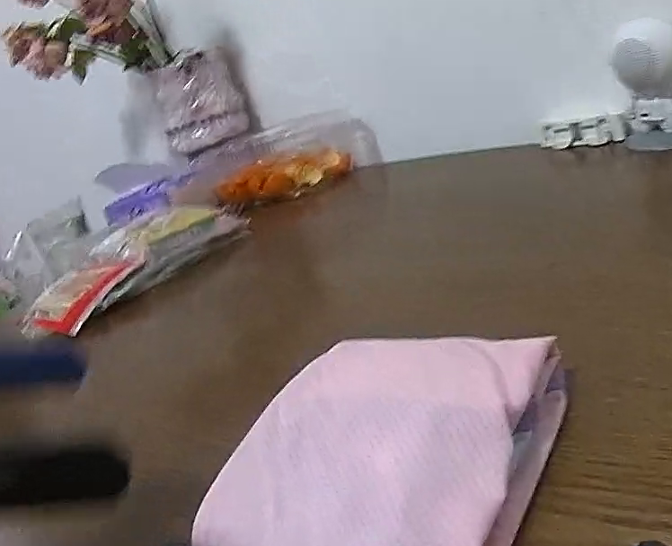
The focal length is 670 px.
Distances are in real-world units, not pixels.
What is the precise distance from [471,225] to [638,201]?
139mm

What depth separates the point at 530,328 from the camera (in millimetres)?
351

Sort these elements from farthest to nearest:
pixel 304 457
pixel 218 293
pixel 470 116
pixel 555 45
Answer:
1. pixel 470 116
2. pixel 555 45
3. pixel 218 293
4. pixel 304 457

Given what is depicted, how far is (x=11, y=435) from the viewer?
1.572 feet

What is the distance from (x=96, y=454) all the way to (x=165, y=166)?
84.0 centimetres

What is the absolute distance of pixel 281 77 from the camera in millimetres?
1001

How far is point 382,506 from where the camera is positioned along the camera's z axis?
219 millimetres

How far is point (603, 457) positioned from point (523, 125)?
2.003ft

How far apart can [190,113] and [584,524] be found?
3.009ft

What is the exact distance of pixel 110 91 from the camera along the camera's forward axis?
134.4 cm

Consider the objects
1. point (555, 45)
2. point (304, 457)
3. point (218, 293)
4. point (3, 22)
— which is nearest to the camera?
point (304, 457)

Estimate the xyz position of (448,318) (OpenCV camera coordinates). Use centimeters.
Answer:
(6.8, 2.7, 39.8)

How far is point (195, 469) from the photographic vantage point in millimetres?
333

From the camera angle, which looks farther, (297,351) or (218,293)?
(218,293)

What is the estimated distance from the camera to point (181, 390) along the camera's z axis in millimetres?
434

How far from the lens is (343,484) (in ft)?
0.759

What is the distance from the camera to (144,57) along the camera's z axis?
0.995 metres

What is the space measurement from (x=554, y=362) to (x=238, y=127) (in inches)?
33.33

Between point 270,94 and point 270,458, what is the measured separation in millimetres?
858

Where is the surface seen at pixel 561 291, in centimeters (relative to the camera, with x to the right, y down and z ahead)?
(13.3, 0.9, 38.1)

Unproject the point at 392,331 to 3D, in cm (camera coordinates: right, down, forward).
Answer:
(3.4, 3.6, 40.7)

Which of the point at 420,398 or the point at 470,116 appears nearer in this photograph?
the point at 420,398

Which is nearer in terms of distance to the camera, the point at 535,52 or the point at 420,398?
the point at 420,398
